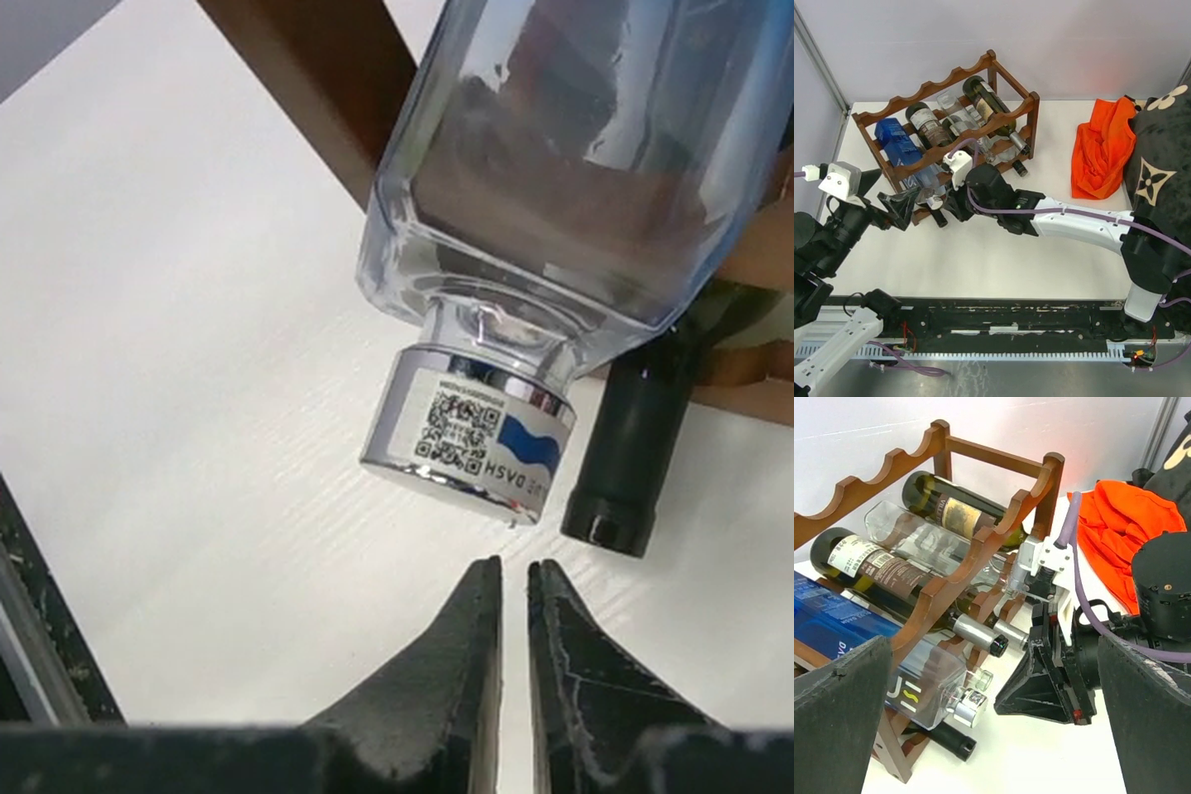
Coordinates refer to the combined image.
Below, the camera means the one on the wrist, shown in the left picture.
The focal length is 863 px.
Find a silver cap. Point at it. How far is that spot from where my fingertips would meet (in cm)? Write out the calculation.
Where the fingertips would meet: at (513, 575), depth ≈ 15.0 cm
Silver cap: at (467, 435), depth ≈ 13.7 cm
Forward = object depth - fingertip depth = 13.7 - 15.0 = -1.3 cm
Right of the fingertips ≈ -0.7 cm
Down from the fingertips ≈ -2.4 cm
Total distance = √(forward² + right² + down²) = √((-1.3)² + (-0.7)² + (-2.4)²) = 2.8 cm
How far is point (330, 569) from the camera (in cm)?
33.8
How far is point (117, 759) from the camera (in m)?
0.034
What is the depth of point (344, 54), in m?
0.167
